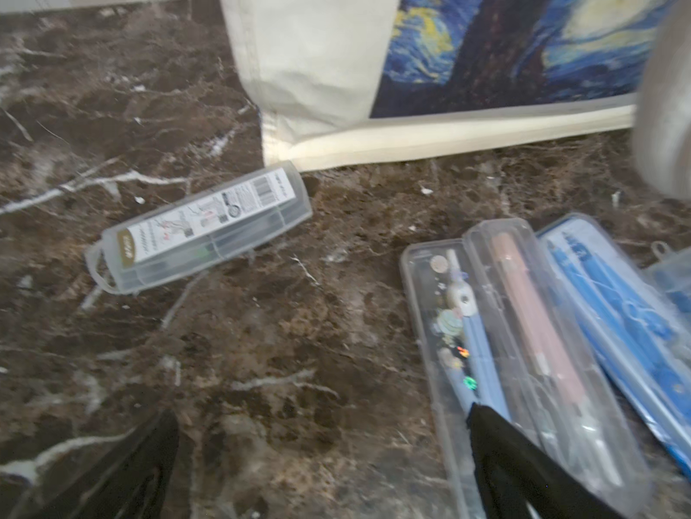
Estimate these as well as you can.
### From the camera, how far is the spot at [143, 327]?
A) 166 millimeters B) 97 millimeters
A

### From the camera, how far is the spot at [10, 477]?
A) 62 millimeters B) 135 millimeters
B

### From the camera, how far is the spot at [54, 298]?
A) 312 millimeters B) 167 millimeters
B

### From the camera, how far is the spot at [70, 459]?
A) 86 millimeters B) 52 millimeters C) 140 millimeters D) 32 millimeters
C

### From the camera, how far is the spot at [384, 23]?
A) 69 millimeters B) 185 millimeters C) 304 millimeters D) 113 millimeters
D

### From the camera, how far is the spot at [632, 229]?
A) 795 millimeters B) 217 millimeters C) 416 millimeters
B

